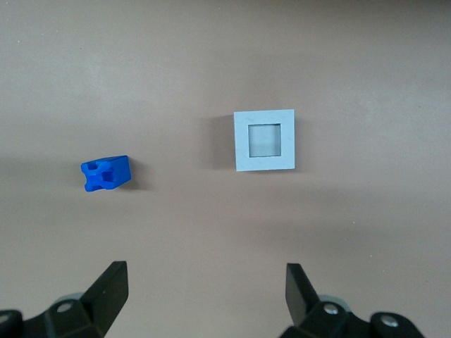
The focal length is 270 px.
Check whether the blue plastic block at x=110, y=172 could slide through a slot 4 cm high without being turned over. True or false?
False.
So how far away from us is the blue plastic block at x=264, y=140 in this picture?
The scene depth at the blue plastic block at x=264, y=140 is 42.3 cm.
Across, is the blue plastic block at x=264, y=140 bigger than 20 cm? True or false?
False.
